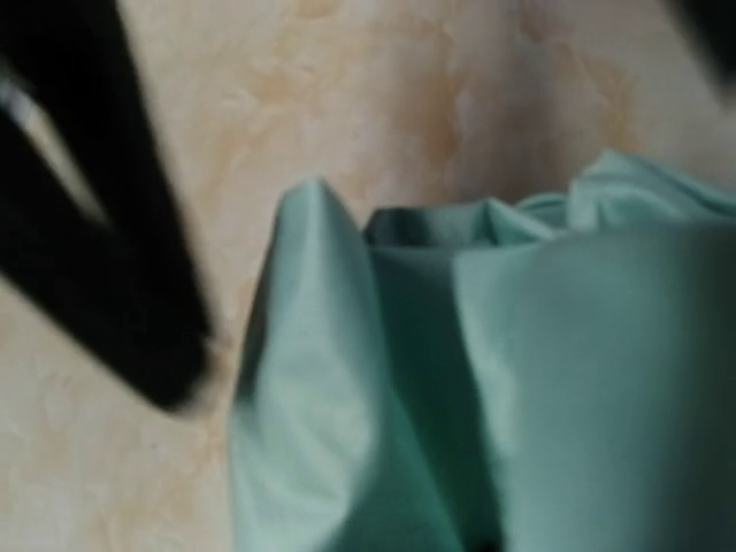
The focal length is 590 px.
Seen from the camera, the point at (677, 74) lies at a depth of 14.8 centimeters.
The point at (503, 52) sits 16.8 centimeters from the camera.
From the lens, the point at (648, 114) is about 14.8 centimeters away.
